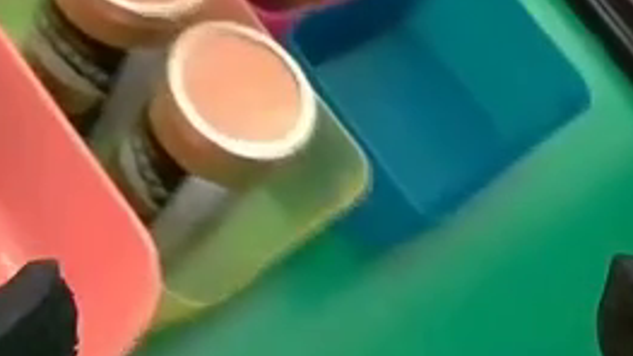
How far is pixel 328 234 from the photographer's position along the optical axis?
426mm

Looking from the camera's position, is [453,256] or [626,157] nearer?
[453,256]

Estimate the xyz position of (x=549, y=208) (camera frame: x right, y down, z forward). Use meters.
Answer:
(0.153, 0.020, 0.527)

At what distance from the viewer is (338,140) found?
0.372m

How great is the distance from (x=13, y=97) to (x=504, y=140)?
0.335 meters

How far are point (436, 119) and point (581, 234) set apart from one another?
0.127m

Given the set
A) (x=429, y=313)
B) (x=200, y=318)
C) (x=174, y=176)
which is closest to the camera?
(x=174, y=176)

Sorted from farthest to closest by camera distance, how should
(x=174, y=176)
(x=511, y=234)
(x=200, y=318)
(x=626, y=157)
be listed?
(x=626, y=157) → (x=511, y=234) → (x=200, y=318) → (x=174, y=176)

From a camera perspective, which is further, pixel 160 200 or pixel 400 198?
pixel 400 198

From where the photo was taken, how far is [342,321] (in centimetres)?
40.4

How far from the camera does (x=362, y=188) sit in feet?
1.175

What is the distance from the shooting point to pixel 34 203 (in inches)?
12.25

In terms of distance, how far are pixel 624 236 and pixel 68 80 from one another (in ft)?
1.322

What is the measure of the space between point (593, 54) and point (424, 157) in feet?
0.763

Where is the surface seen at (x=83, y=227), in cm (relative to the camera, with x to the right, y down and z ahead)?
(-9.1, 1.9, 29.7)

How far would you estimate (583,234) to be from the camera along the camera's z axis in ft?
1.748

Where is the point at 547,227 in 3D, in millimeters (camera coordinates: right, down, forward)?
(149, 32, 517)

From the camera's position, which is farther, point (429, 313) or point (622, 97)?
point (622, 97)

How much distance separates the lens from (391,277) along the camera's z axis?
433 mm

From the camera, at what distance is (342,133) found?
369 millimetres

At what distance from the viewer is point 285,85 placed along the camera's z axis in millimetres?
306

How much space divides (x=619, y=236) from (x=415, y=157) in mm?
172

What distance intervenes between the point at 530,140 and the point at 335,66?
0.138 m
